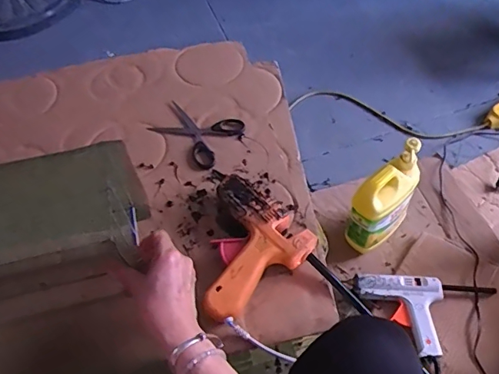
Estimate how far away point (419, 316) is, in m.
0.879
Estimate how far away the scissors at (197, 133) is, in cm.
74.1
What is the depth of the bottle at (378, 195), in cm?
93.8
